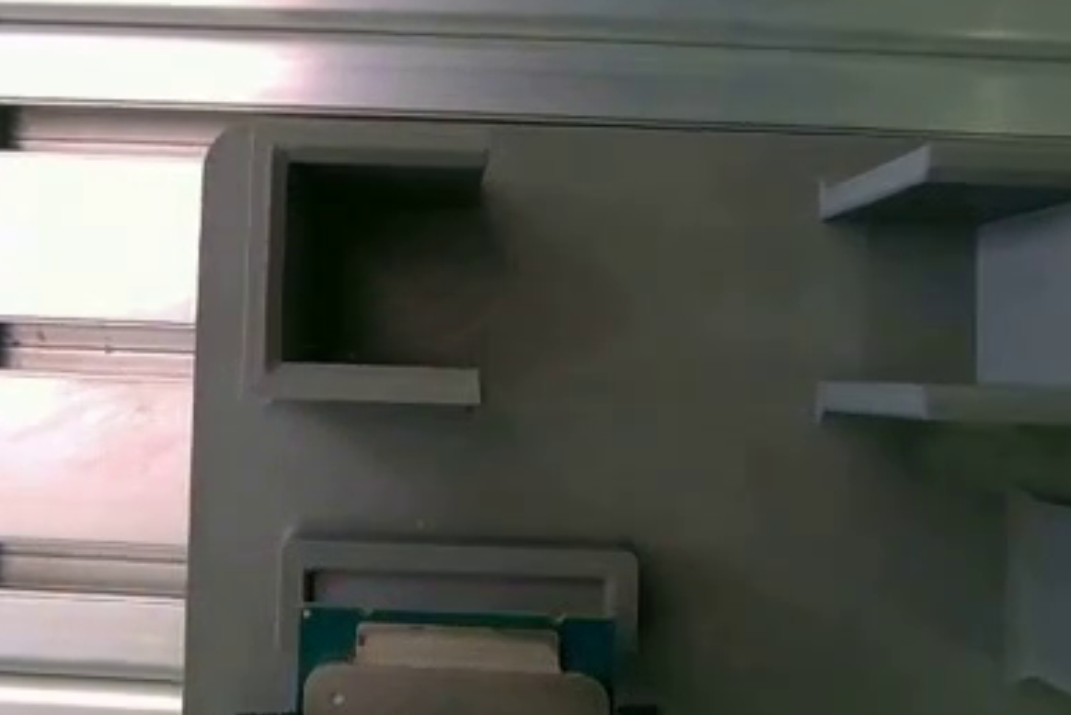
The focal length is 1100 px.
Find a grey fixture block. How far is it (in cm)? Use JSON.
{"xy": [1058, 224], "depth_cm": 16.5}
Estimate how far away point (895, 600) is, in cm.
18.7
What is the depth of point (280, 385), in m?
0.151
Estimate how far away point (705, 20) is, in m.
0.199
